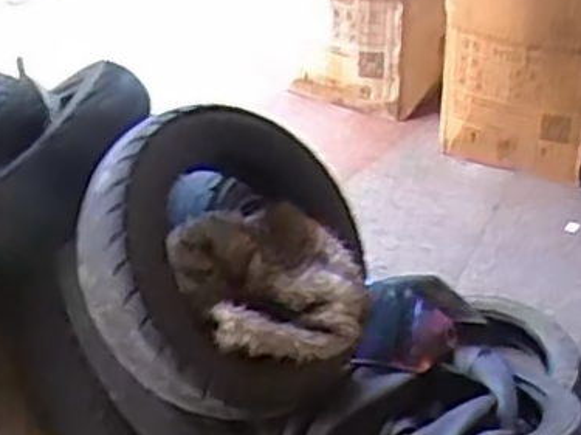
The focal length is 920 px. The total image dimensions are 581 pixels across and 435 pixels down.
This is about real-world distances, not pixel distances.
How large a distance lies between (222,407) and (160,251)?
186 millimetres

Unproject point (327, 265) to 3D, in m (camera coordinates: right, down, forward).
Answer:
(0.045, 0.058, 1.114)

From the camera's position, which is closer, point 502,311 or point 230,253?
point 230,253

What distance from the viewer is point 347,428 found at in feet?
3.933

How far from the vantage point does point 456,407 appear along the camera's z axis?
3.925 feet

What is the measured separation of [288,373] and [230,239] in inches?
6.91

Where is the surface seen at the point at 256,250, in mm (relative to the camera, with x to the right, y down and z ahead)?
(-40, 39, 1109)

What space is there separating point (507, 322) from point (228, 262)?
81.8cm

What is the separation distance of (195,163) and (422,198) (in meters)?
1.245

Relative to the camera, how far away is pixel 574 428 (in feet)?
3.897

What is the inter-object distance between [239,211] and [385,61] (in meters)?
1.251

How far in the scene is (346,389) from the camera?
45.41 inches

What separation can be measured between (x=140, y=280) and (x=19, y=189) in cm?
25.0

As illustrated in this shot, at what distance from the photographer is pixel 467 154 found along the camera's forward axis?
7.945ft

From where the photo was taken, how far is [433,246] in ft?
7.262

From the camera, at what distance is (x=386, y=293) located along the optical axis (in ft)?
4.447

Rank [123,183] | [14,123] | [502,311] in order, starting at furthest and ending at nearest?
[502,311] > [14,123] > [123,183]

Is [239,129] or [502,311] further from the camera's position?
[502,311]

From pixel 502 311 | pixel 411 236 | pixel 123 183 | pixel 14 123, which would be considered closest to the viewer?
pixel 123 183

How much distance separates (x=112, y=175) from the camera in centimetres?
99.4

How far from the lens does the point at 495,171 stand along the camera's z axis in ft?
7.912

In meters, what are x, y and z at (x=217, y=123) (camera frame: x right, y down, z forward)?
(-0.085, -0.111, 1.102)

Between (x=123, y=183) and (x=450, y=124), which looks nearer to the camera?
(x=123, y=183)
